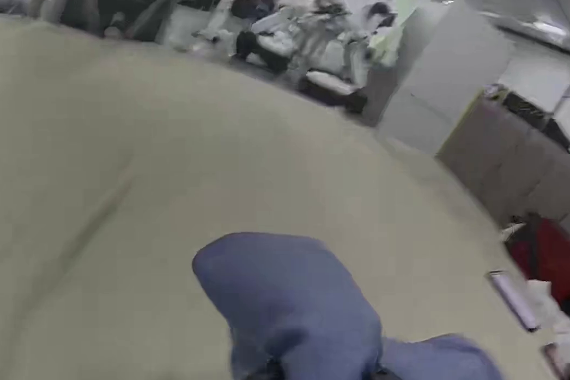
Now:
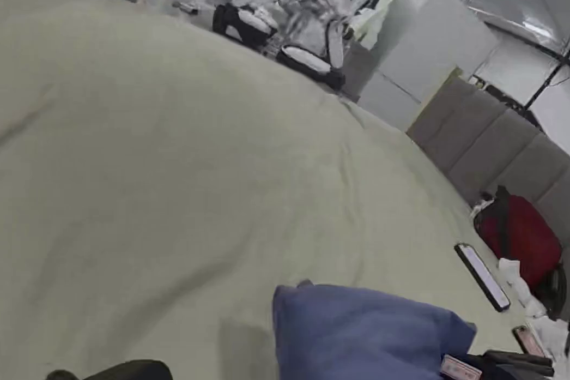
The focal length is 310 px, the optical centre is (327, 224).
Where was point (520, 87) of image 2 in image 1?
[540, 92]
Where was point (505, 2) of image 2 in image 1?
[517, 4]
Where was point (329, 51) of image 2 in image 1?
[351, 72]
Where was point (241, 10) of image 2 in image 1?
[260, 35]
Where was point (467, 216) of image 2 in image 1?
[498, 239]
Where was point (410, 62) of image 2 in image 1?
[431, 78]
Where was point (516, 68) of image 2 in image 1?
[534, 73]
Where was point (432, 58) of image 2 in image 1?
[453, 71]
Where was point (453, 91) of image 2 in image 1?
[481, 114]
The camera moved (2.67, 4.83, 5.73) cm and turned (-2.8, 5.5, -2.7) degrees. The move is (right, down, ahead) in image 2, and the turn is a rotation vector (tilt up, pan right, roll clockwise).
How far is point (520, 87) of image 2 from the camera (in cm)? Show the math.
In image 1: (540, 92)
Lens distortion: too large to triangulate
Estimated depth ≈ 610.6 cm
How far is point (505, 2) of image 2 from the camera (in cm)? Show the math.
In image 1: (517, 4)
Lens distortion: too large to triangulate
Estimated depth ≈ 626.9 cm
